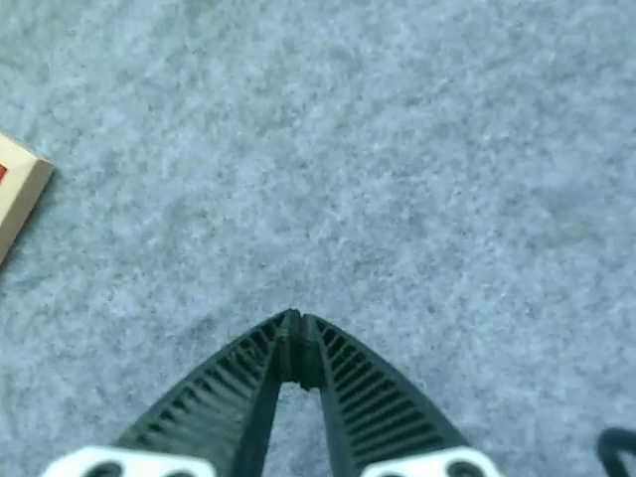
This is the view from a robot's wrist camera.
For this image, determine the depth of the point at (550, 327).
Maybe 12.4 cm.
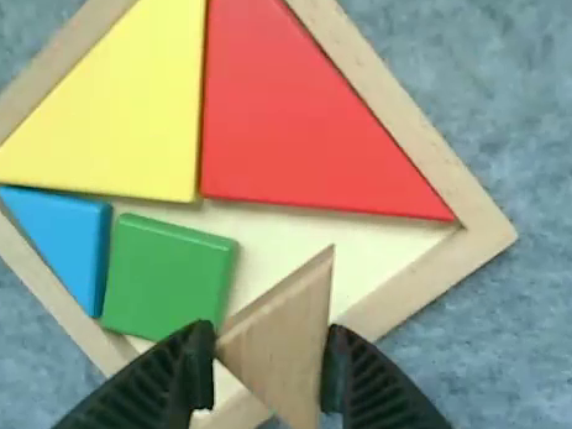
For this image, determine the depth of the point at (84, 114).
Maybe 15.4 cm.
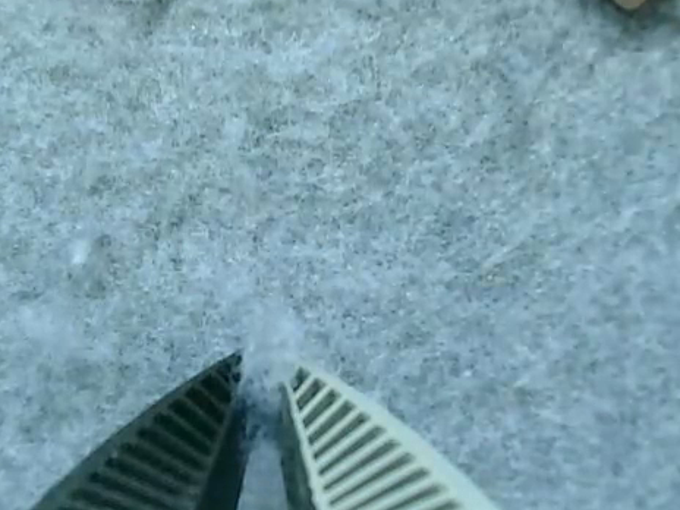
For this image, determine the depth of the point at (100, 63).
Maybe 13.8 cm.
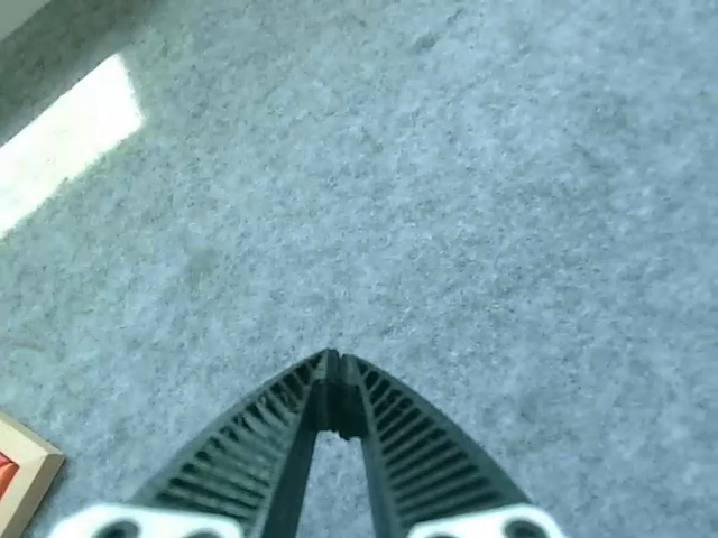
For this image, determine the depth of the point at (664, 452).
Maybe 14.1 cm.
